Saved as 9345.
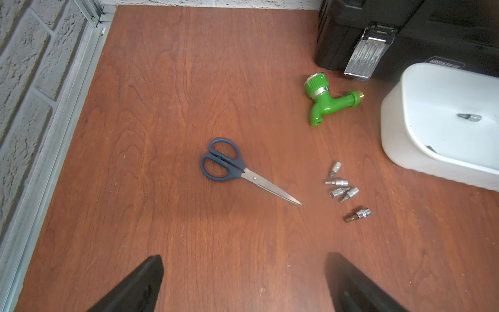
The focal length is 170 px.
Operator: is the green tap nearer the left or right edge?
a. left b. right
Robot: b.
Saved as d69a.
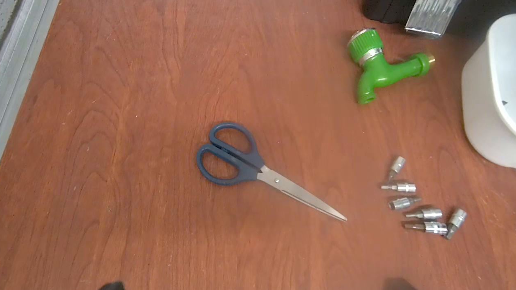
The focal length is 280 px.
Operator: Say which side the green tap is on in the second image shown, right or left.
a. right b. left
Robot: a.
